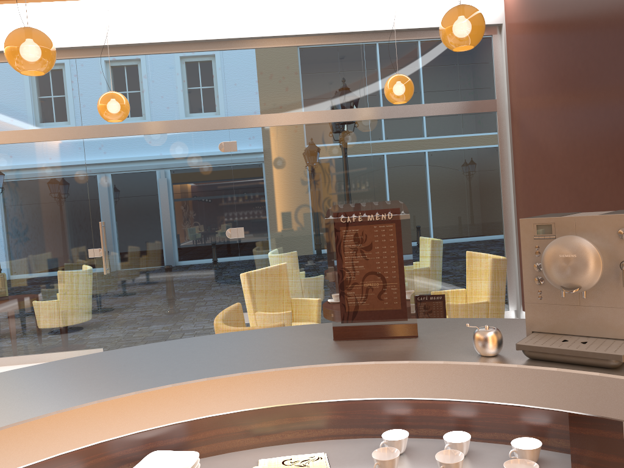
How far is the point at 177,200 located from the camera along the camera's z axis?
622 cm

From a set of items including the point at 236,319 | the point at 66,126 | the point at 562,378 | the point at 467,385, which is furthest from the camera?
the point at 66,126

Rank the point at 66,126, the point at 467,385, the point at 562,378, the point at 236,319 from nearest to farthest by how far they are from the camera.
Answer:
the point at 562,378, the point at 467,385, the point at 236,319, the point at 66,126

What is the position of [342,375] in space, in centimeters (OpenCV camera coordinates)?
(8, 37, 141)

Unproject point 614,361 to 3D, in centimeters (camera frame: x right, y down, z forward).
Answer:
(66, 28, 118)

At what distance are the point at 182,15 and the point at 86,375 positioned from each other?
5440 millimetres

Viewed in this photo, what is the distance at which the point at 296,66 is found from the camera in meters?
6.25

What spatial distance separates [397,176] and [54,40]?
413cm

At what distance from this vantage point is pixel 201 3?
6.01 metres

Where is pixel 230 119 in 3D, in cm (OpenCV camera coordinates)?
(-94, -132, 621)

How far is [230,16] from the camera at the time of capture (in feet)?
20.0

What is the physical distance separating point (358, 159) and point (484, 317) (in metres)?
2.70

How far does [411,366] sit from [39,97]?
19.8ft

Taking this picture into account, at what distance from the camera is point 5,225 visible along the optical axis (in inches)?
240

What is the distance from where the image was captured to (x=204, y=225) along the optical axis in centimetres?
625

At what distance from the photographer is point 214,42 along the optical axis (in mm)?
6166

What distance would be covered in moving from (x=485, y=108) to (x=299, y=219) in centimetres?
258

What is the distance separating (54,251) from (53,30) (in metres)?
2.45

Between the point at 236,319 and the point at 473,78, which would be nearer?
the point at 236,319

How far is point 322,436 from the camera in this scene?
5.26 feet

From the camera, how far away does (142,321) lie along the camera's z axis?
624cm

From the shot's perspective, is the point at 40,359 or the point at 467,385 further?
the point at 40,359

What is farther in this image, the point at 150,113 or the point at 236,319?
the point at 150,113
